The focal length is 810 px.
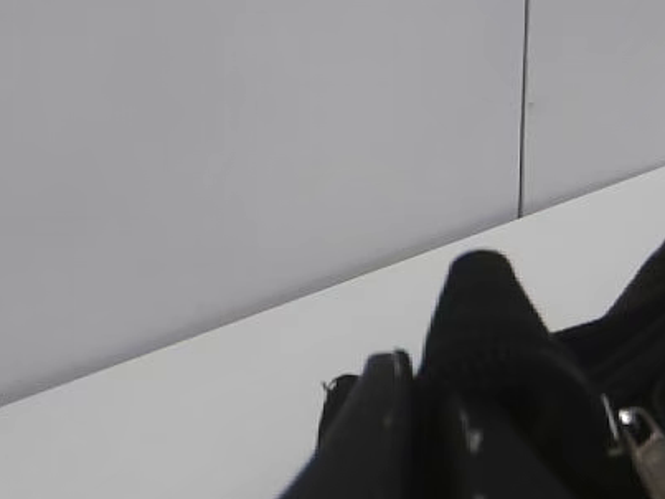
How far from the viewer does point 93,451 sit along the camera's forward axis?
445 millimetres

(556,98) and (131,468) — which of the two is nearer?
(131,468)

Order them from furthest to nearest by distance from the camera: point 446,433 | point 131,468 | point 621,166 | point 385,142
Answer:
1. point 621,166
2. point 385,142
3. point 131,468
4. point 446,433

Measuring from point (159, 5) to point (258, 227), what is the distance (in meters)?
0.151

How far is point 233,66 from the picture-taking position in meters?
0.464

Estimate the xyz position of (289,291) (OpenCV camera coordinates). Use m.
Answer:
(-0.028, 0.028, 0.552)

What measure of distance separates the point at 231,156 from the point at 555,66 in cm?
24.6

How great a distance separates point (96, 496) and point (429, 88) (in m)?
0.308

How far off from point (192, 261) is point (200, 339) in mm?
49

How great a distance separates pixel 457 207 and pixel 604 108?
144 mm

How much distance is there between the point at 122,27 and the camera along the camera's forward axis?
1.408 ft

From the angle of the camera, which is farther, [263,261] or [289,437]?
[263,261]

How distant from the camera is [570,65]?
22.57 inches

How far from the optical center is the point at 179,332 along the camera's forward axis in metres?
0.529

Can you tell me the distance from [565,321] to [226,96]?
0.803 feet

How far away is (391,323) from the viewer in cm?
51.2

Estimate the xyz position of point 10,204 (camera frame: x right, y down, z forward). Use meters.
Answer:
(-0.170, -0.025, 0.451)

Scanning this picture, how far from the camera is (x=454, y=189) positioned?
1.894 feet

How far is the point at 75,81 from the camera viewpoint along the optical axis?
1.417ft

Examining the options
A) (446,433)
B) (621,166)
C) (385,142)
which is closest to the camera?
(446,433)

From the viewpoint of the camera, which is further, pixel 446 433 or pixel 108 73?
pixel 108 73

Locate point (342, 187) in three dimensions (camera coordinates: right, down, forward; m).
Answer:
(0.006, -0.041, 0.534)

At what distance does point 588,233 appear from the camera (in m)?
0.577
